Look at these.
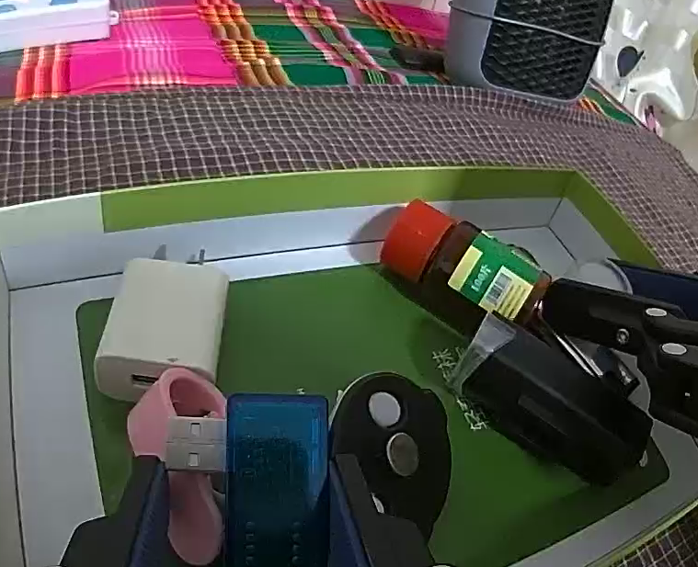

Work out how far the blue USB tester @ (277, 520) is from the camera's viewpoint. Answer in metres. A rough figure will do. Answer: 0.11 m.
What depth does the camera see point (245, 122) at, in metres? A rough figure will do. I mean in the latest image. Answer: 0.27 m.
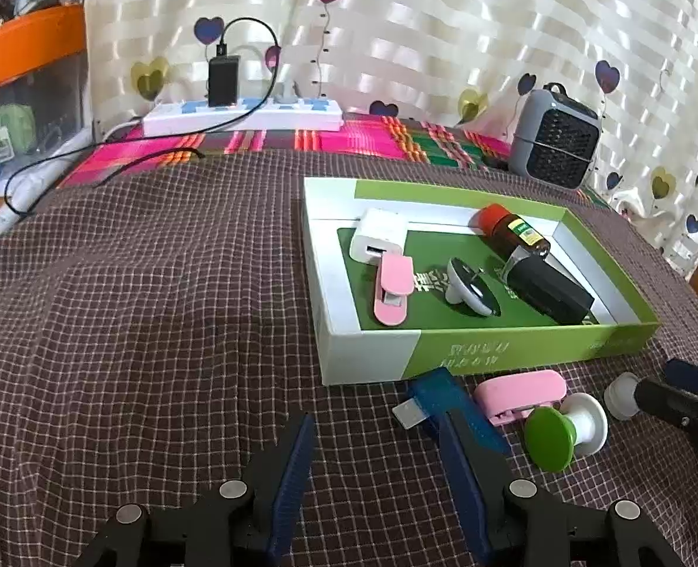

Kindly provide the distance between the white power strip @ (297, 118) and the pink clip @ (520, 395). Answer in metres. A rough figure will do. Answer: 0.40 m.
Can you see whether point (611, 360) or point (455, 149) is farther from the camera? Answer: Point (455, 149).
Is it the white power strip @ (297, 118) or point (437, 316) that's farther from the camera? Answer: The white power strip @ (297, 118).
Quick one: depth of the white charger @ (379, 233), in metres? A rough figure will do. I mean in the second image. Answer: 0.23 m.
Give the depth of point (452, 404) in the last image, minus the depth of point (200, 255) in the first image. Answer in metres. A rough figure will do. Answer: -0.04 m.
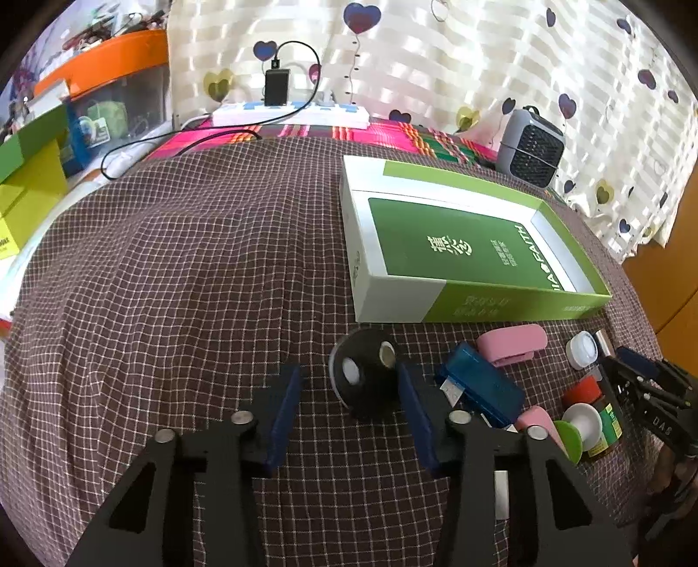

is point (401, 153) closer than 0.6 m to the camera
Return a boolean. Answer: True
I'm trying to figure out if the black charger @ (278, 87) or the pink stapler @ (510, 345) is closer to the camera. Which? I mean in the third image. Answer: The pink stapler.
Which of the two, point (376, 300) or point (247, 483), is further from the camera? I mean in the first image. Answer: Point (376, 300).
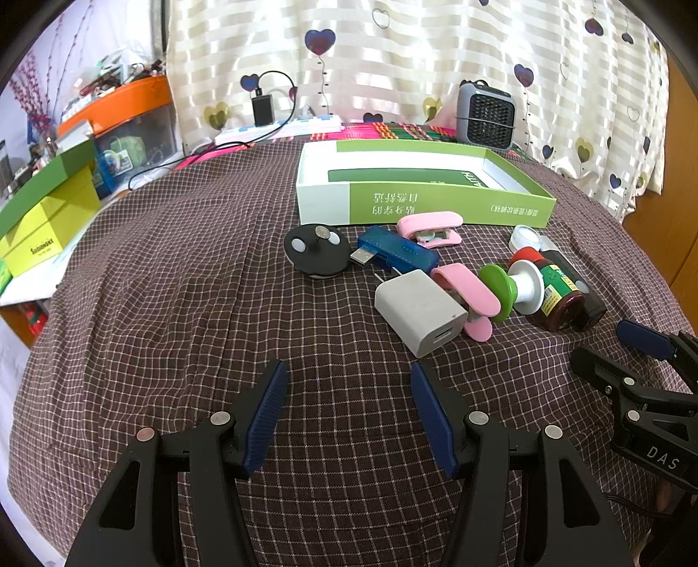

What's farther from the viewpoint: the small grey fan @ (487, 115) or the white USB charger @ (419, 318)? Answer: The small grey fan.
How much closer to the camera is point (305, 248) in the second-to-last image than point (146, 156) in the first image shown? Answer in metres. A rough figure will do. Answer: 0.06 m.
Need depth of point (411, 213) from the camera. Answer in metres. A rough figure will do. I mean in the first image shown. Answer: 0.20 m.
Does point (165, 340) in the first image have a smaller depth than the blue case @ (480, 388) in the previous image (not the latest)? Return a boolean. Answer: False
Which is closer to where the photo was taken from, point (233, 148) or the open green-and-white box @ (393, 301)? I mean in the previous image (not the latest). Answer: The open green-and-white box @ (393, 301).
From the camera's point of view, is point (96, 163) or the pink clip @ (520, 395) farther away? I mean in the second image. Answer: Point (96, 163).
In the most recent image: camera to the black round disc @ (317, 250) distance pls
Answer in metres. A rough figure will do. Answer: 0.16 m.
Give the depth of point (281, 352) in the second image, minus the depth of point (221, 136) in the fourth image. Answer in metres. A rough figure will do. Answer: -0.25 m.
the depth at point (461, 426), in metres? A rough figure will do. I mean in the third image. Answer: 0.07 m.
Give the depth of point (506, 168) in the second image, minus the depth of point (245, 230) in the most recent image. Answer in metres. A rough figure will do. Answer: 0.24 m.
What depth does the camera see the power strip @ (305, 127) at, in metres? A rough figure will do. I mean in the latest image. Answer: 0.44 m.
